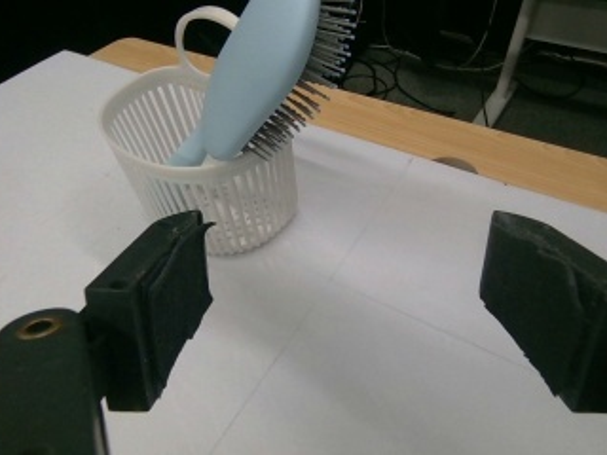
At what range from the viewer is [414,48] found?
178.3cm

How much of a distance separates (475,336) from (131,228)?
0.267 metres

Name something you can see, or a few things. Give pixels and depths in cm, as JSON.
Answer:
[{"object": "basket", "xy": [209, 190], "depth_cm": 24.6}, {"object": "brush", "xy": [266, 72], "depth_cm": 18.1}]

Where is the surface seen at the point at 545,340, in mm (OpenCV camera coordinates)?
(47, 22, 79)

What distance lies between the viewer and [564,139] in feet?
4.612

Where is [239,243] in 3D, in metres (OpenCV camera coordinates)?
(-0.045, 0.011, 0.297)

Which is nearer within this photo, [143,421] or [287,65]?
[287,65]

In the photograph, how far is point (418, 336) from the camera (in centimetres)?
25.4

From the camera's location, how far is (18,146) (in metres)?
0.428

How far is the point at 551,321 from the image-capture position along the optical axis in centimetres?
7.7

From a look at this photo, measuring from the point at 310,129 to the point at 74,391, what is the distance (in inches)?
14.69

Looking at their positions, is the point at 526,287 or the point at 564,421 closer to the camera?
the point at 526,287

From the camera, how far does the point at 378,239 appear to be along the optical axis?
0.307m

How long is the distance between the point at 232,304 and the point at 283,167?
3.87 inches

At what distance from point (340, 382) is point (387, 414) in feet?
0.103

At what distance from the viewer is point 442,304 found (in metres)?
0.267

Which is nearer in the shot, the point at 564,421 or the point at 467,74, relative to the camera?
the point at 564,421

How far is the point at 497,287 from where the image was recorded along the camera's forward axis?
0.309ft
